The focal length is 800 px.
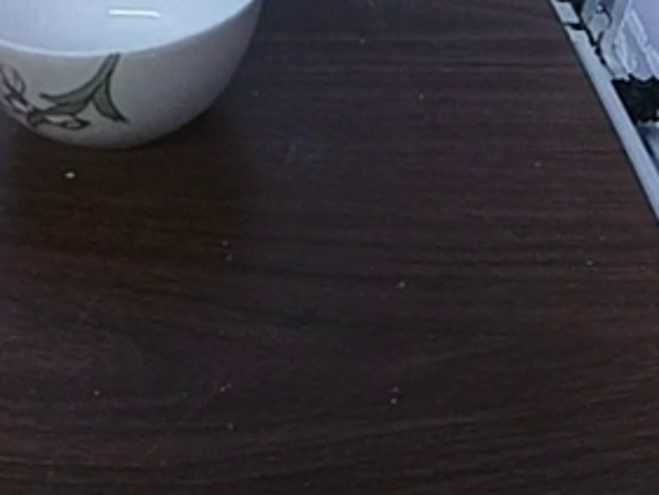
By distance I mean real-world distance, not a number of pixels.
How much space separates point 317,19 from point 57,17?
0.419 ft

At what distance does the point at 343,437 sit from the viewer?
22.2cm

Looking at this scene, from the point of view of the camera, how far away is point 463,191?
295 millimetres

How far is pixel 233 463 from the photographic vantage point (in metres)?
0.213

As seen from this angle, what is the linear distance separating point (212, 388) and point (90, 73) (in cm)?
9.9

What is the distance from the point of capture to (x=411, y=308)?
0.838 ft

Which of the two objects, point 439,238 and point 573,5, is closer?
point 439,238

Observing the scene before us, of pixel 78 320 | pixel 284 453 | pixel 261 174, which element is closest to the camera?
pixel 284 453

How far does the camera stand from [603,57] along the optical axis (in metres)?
0.407

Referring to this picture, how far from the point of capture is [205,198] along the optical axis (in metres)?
0.279

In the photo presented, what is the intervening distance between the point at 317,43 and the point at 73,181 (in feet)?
0.440

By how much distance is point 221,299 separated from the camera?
250 millimetres

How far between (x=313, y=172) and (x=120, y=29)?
98mm

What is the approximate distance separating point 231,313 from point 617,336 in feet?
0.415

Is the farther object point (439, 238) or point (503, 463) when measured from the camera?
point (439, 238)

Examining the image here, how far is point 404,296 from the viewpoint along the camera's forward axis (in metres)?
0.258

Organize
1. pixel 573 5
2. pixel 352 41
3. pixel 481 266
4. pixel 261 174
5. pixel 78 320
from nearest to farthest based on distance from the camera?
1. pixel 78 320
2. pixel 481 266
3. pixel 261 174
4. pixel 352 41
5. pixel 573 5

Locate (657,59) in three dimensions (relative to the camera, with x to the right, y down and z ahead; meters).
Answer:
(0.180, -0.101, 0.403)

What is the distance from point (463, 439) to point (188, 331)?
0.287 feet

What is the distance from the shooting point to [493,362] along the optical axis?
0.798 ft

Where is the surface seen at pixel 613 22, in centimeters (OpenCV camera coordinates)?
(16.5, -13.0, 43.0)

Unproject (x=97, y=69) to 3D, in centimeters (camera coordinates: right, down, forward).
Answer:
(-7.0, -5.2, 22.8)
